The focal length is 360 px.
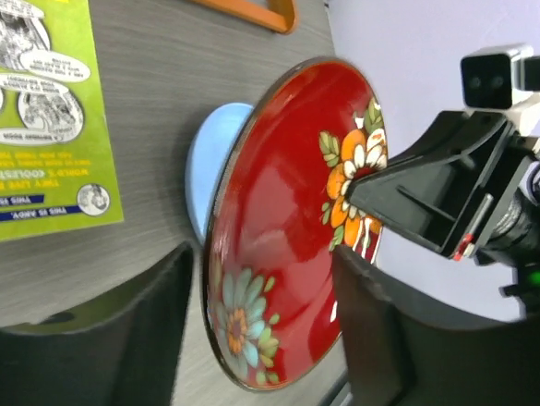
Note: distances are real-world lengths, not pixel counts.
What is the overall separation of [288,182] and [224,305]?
0.063 metres

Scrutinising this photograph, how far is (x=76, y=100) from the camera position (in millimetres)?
254

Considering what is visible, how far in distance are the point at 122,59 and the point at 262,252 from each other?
0.825 feet

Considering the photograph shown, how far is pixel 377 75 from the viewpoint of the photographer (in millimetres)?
756

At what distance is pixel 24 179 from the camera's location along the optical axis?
0.221m

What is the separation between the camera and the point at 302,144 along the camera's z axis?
0.167 meters

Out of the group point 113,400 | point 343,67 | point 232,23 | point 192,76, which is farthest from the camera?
point 232,23

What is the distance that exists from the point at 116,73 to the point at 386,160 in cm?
23.6

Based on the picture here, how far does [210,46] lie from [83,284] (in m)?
0.286

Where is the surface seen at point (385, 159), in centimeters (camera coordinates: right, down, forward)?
(7.5, -2.8, 23.3)

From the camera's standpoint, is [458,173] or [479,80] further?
[479,80]

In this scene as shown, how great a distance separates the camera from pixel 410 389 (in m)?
0.066

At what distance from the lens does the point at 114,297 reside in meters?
0.087

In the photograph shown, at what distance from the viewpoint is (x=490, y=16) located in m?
0.625

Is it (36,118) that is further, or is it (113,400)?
(36,118)

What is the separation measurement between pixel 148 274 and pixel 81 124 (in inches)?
7.65

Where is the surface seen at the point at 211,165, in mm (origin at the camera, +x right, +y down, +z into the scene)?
(-59, -38, 369)

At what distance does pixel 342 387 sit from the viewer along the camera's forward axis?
536 millimetres

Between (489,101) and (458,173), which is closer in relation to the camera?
(458,173)

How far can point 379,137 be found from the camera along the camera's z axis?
0.723 ft

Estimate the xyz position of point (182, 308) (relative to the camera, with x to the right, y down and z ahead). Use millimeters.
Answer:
(-28, 34, 118)

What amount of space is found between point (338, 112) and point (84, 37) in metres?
0.202

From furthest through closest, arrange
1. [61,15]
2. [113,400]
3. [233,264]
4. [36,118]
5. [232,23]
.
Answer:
[232,23] > [61,15] > [36,118] > [233,264] > [113,400]
